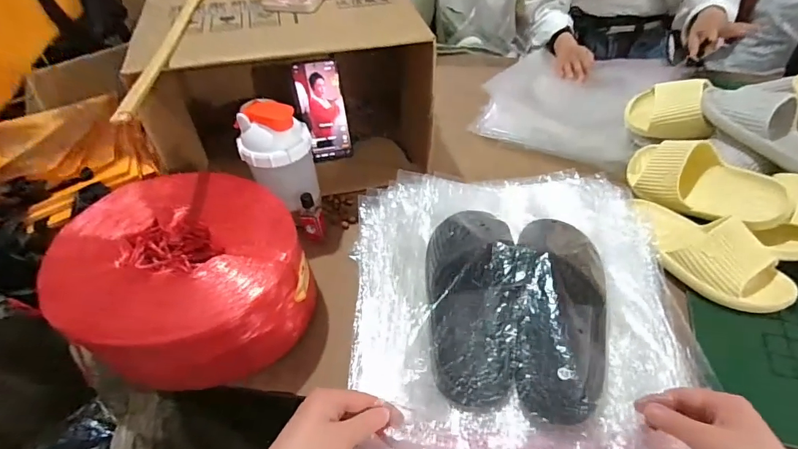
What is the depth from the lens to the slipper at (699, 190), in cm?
67.3
